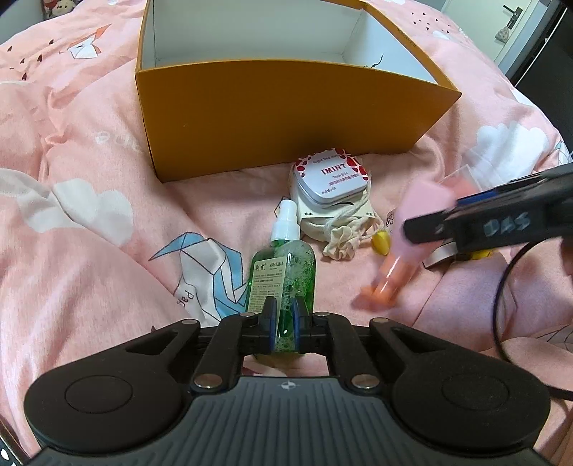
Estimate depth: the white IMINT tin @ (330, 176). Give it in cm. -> 21.0 cm
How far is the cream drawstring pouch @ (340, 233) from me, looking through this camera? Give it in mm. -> 213 mm
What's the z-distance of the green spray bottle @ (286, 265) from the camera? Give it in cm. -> 16.8 cm
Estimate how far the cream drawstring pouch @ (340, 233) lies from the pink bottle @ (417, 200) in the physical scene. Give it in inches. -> 2.6 in
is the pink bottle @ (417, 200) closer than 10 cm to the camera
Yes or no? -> No
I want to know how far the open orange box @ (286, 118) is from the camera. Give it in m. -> 0.188 m
